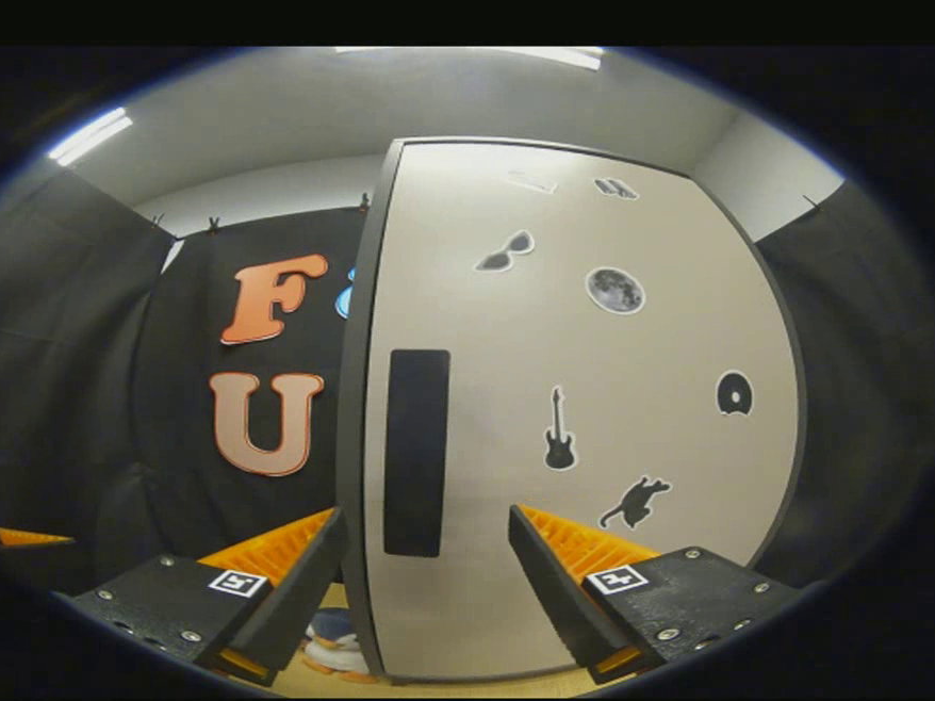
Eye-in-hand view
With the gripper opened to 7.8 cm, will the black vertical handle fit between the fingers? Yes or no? Yes
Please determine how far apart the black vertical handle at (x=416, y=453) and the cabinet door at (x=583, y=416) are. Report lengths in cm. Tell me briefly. Just about 11.0 cm.
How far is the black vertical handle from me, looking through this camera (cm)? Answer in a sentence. The camera is 20.5 cm from the black vertical handle.
